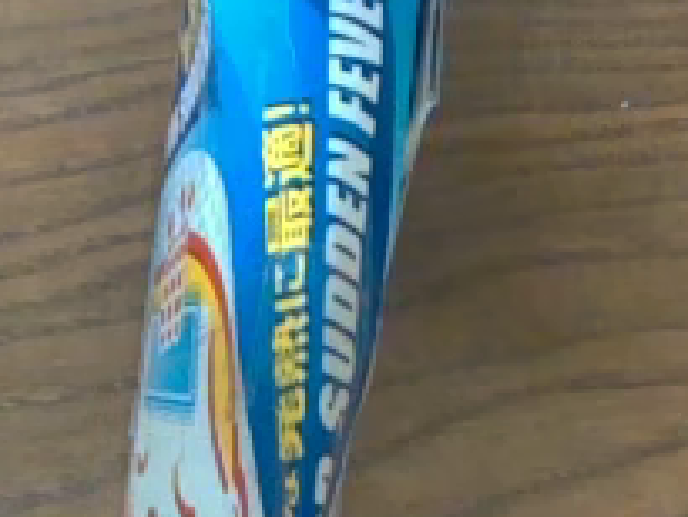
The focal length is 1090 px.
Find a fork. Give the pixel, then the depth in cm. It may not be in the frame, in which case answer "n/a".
n/a
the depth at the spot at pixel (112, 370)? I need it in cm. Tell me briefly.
Around 19.2 centimeters.
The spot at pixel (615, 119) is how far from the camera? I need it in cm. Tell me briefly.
22.1 centimeters or so.
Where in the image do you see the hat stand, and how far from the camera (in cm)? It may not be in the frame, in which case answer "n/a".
n/a
